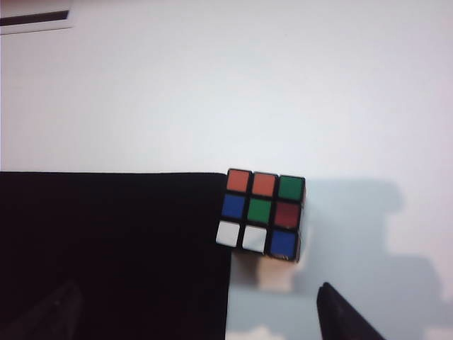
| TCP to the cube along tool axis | 11.6 centimetres |
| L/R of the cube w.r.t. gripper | Right |
